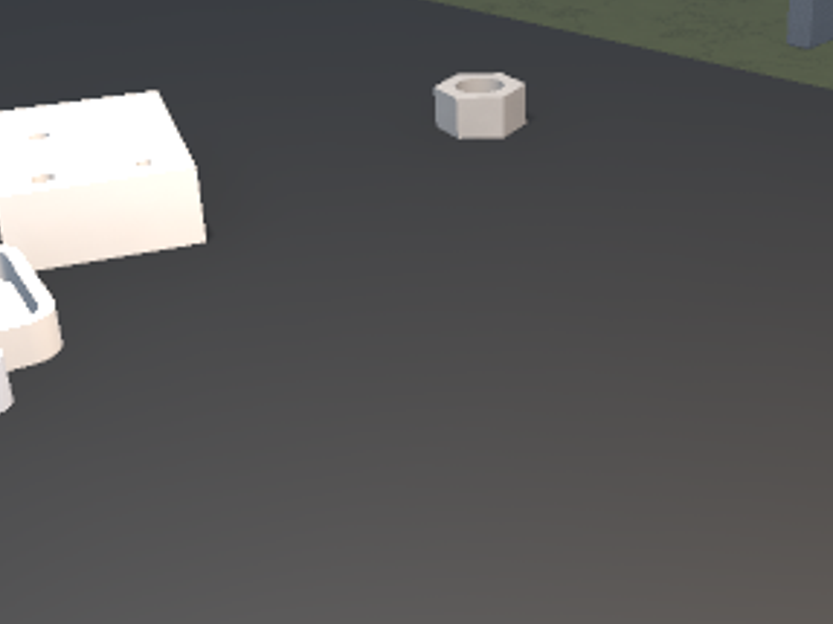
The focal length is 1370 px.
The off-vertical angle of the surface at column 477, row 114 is 1°.
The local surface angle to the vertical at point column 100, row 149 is 90°.
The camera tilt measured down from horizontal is 27°.
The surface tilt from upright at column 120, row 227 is 0°.
